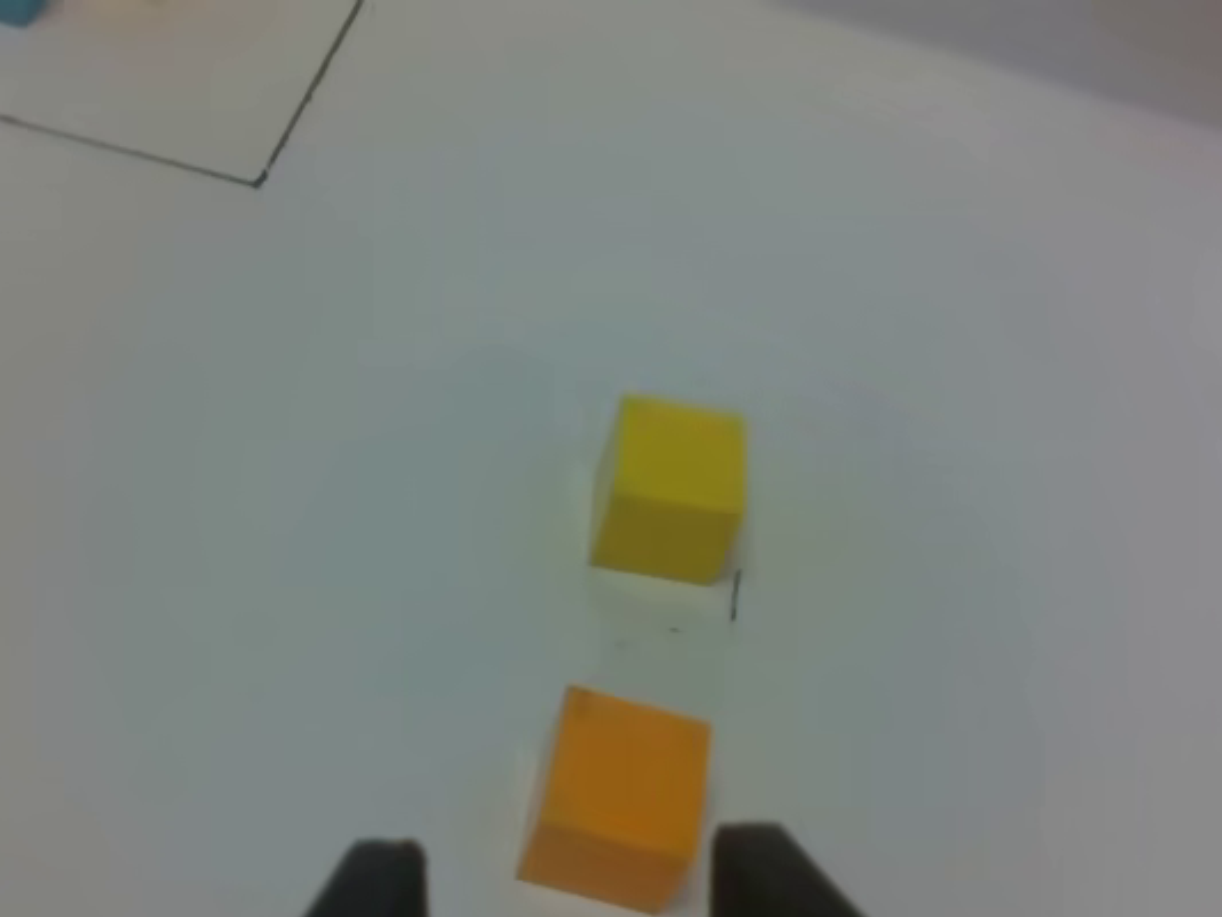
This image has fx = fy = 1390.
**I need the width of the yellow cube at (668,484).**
Around 0.045 metres across.

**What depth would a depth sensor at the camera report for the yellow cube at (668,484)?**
The depth is 0.418 metres.

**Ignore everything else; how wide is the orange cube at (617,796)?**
About 0.041 metres across.

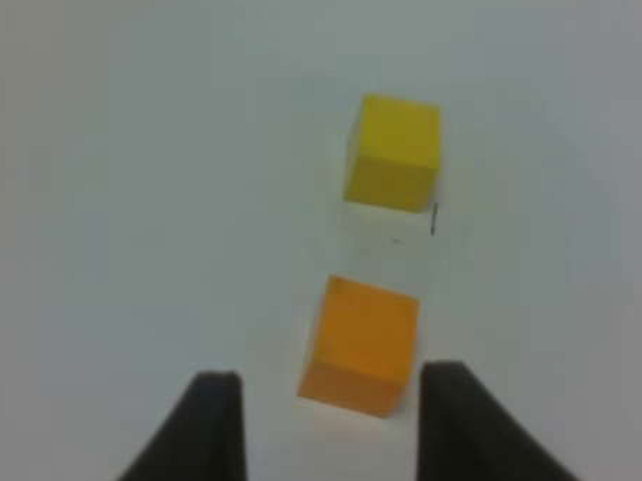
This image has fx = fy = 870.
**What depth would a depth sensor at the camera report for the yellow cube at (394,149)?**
The depth is 0.418 metres.

